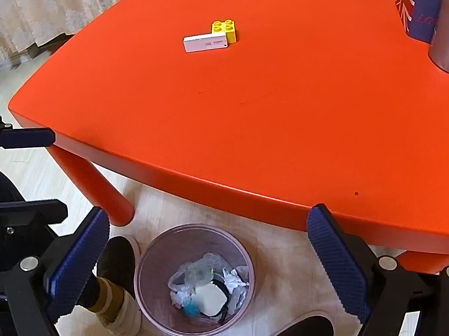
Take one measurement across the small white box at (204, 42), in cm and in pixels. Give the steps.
Actual size ≈ 5.7 cm
Edge pixels: (183, 45), (226, 39)
Size in pixels = sqrt((226 - 183)^2 + (45 - 39)^2) = 43 px
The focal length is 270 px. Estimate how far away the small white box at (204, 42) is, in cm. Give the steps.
Depth = focal length * actual size / size in pixels = 270 * 5.7 / 43 = 35.8 cm
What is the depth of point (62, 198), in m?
0.796
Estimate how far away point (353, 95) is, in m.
0.247
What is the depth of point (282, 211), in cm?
19.8
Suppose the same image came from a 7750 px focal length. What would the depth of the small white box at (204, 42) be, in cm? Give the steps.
Depth = focal length * actual size / size in pixels = 7750 * 5.7 / 43 = 1027.3 cm
